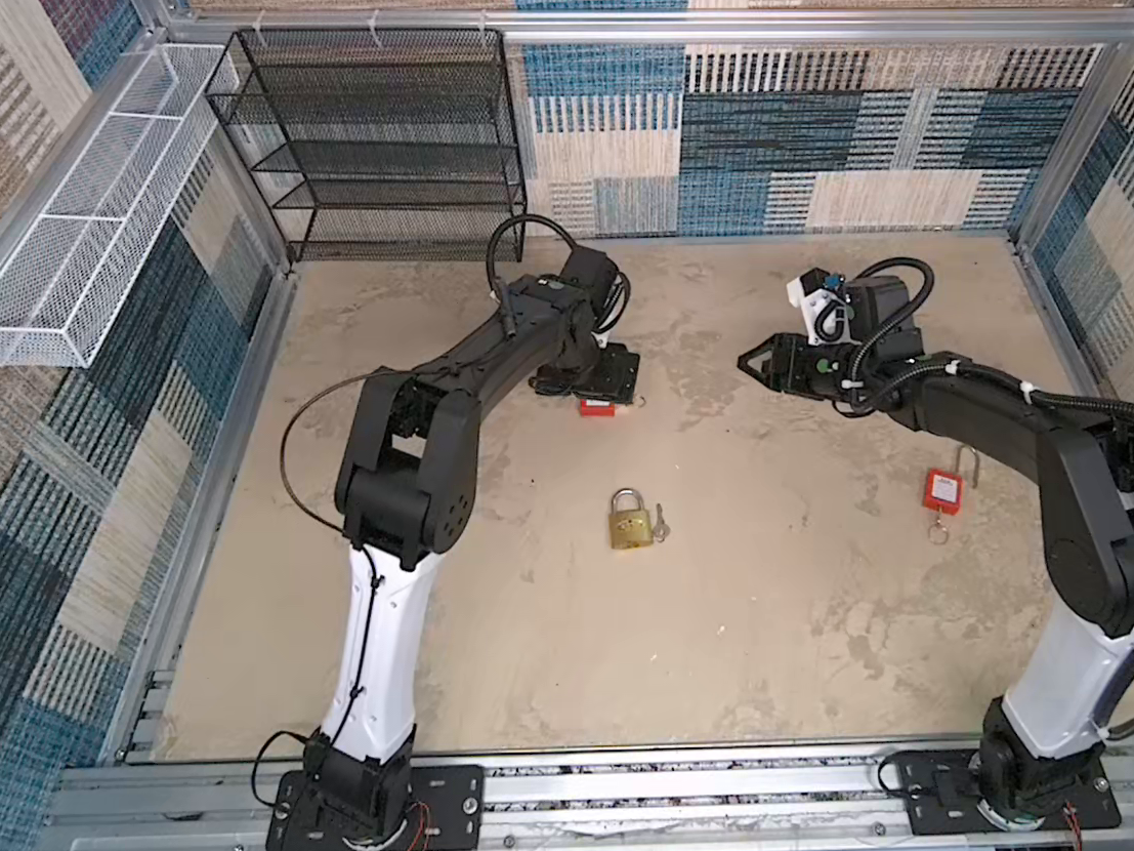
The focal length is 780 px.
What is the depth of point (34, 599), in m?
0.741
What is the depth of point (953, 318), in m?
1.146
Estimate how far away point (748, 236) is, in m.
1.274
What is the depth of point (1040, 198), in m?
1.216
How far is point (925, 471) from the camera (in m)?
0.976
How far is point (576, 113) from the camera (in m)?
1.110
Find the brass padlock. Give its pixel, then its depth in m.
(629, 529), 0.914 m
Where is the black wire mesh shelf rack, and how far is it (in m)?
(364, 144), 1.127 m
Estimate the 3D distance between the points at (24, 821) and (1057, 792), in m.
0.935
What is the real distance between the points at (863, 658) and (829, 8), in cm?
77.6
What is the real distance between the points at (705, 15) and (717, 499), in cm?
61.0
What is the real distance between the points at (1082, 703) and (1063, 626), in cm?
7.1
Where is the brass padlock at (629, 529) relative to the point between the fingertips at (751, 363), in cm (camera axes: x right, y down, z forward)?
-15.1, 19.2, -4.7
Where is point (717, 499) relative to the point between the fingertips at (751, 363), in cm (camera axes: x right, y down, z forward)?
-4.4, 16.4, -1.7
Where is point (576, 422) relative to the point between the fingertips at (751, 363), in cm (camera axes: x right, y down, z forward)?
-22.1, 8.3, 6.7
